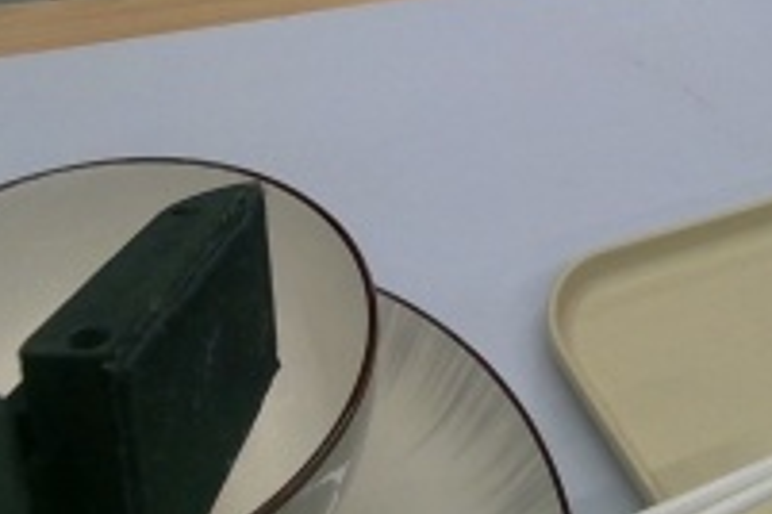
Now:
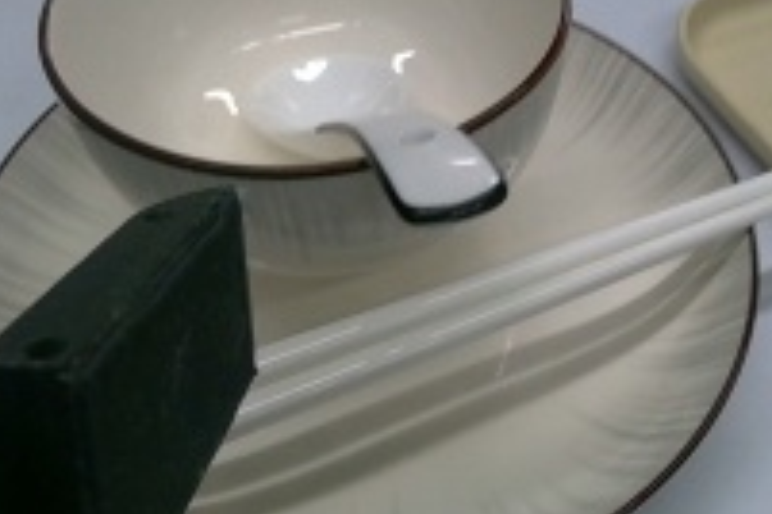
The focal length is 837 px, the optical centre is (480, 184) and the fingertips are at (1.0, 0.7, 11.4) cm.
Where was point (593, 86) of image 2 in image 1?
[439, 386]
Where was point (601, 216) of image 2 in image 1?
out of view
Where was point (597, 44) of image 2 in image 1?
[445, 339]
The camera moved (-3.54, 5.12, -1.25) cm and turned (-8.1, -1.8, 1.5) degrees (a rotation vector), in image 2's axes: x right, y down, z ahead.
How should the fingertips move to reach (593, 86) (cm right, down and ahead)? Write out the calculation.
Same point in image 1: (439, 386)
Lens distortion: small
Without the rotation = (439, 386) rotated by (8.1, 1.8, -1.5) degrees = (470, 265)
Disparity in y = 265 - 86 = 179 px
Pixels from centre = 265 - 184 = 81 px
Depth = (focal length × move down - pixels from centre × move ahead) / disparity = (837 × 5.12 - 81 × (-1.25)) / 179 = (4285.44 - (-101.25)) / 179 = 4386.69 / 179 = 24.5 cm
Right of the camera = (x - centre x) × depth / focal length = (593 - 480) × 24.5 / 837 = 3.3 cm
Down from the camera = (y - centre y) × depth / focal length = (86 - 184) × 24.5 / 837 = -2.9 cm
Offset = (right, down, depth) - fingertips = (3.3, -2.9, 24.5) - (1.0, 0.7, 11.4) = (2.3, -3.6, 13.1) cm
Would closing now pinch that exact spot? no
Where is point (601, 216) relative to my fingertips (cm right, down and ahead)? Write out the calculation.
Same point in image 1: out of view, so can't triangulate
Depth by eye ≈ 22.7 cm
Right of the camera = (x - centre x) × depth / focal length = (601 - 480) × 22.7 / 837 = 3.3 cm
Down from the camera = (y - centre y) × depth / focal length = (216 - 184) × 22.7 / 837 = 0.9 cm
Offset = (right, down, depth) - fingertips = (3.3, 0.9, 22.7) - (1.0, 0.7, 11.4) = (2.3, 0.2, 11.3) cm
Would closing now pinch that exact spot? no
